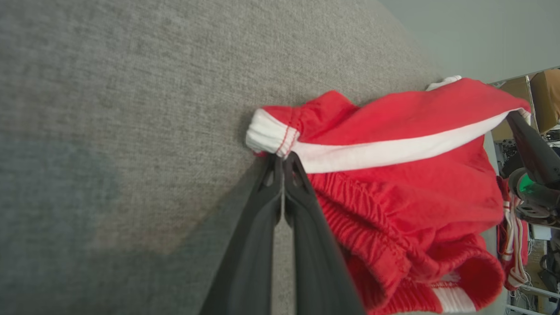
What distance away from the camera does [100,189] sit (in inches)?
2.48

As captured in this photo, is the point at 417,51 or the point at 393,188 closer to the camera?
the point at 393,188

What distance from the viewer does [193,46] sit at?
0.271 feet

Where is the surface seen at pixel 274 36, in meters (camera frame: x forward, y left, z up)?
(0.108, 0.003, 0.059)

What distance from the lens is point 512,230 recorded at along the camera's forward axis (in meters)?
0.343

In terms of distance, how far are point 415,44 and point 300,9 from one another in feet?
0.568

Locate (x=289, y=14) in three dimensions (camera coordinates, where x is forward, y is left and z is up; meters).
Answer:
(0.117, -0.005, 0.075)

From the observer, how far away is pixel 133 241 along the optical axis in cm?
6.7

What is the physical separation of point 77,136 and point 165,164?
24 mm

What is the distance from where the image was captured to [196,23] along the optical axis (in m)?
0.084

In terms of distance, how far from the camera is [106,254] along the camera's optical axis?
63mm

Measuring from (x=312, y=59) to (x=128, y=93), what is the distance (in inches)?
3.58

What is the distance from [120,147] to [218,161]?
0.103ft

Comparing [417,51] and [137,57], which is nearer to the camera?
[137,57]

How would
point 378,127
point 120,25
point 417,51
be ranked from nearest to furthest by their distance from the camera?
1. point 120,25
2. point 378,127
3. point 417,51

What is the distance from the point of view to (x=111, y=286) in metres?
0.063

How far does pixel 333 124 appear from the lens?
0.122 meters

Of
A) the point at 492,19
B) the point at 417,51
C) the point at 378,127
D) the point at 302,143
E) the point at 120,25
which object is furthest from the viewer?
the point at 492,19

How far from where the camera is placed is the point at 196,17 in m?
0.084

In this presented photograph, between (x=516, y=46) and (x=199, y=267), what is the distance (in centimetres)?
104.5

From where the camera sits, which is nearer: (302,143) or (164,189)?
(164,189)

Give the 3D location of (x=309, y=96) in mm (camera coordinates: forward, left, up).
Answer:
(119, -15, 32)

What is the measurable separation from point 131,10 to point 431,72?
284 millimetres
